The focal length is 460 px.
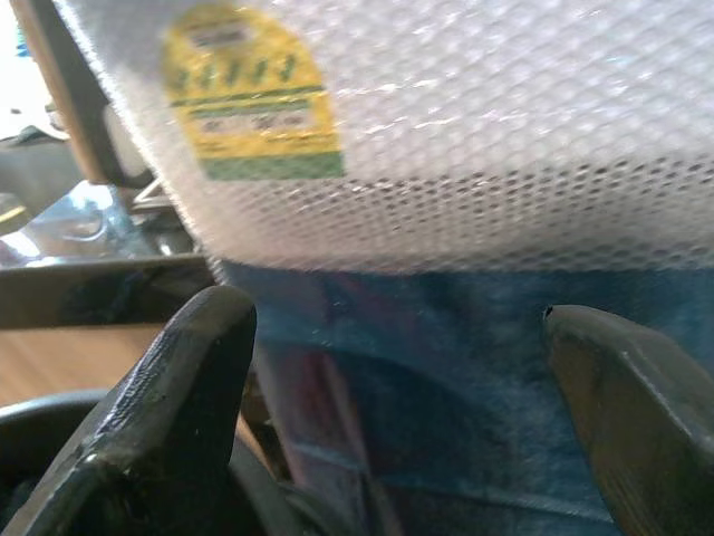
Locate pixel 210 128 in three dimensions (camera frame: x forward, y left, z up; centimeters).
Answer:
(21.9, 7.3, 6.7)

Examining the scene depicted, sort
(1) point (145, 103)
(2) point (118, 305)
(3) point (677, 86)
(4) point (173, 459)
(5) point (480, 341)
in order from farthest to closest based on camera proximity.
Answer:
(2) point (118, 305)
(5) point (480, 341)
(1) point (145, 103)
(3) point (677, 86)
(4) point (173, 459)

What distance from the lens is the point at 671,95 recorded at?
16.7cm

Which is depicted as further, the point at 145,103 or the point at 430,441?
the point at 430,441

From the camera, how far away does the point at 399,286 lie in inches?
10.52

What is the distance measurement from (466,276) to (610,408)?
17.6 cm

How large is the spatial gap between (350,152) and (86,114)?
0.291 metres

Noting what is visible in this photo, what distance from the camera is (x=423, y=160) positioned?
204 millimetres

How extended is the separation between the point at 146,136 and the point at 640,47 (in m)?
0.225

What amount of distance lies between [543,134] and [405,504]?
1.073 ft

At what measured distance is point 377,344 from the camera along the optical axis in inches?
12.05

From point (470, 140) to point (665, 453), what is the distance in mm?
153

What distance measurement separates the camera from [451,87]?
7.06 inches

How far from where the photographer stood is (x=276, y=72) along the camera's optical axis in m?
0.190

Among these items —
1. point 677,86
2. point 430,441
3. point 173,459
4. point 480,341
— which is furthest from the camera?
point 430,441

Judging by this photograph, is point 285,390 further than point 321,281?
Yes

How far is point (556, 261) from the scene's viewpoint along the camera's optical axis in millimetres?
231

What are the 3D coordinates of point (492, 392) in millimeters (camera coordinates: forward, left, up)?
(296, -86, -82)

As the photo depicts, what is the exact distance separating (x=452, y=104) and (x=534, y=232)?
0.260ft

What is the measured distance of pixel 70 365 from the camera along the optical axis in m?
0.590

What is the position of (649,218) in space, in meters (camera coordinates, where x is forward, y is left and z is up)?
(0.206, -0.132, 0.022)

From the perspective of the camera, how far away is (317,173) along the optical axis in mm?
221
